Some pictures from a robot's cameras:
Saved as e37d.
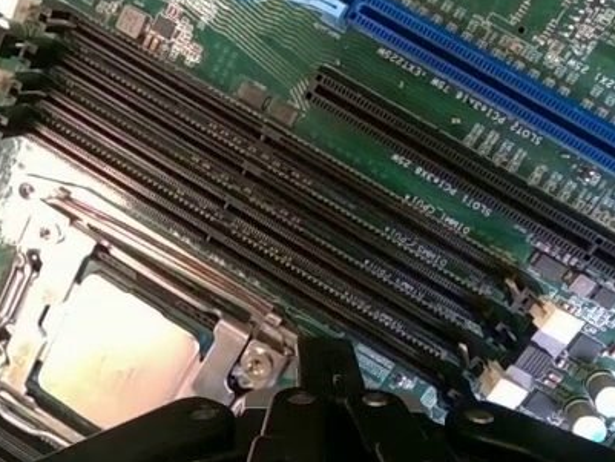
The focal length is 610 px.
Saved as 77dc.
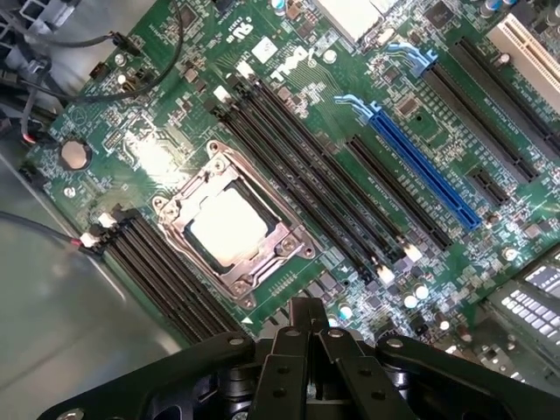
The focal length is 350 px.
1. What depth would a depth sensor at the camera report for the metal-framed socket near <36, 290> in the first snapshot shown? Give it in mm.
170
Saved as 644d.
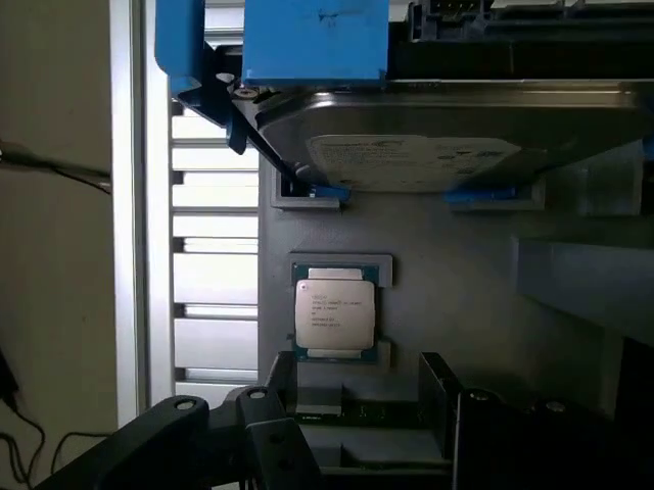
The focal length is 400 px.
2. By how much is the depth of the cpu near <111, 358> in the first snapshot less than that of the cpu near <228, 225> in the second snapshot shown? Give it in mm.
58
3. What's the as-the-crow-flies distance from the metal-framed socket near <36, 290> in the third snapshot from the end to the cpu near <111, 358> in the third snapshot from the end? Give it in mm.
29
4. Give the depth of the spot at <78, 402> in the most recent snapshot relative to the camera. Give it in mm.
1134
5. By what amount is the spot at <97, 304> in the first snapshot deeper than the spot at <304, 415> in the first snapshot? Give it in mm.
59
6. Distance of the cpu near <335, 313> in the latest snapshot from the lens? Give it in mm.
214
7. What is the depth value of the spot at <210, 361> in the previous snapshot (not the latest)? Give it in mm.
92
